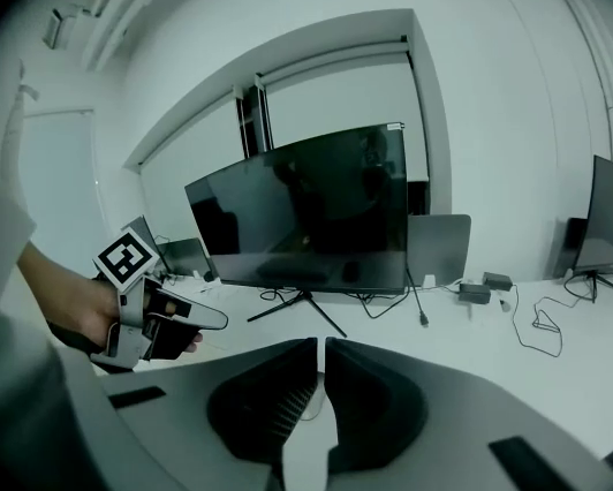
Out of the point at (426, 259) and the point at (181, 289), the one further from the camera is the point at (181, 289).
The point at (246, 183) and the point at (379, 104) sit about 64.4 centimeters from each other.
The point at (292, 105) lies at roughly 70.6 centimeters from the camera.
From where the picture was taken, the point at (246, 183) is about 40.7 centimeters away.
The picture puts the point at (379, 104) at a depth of 58.2 centimeters.
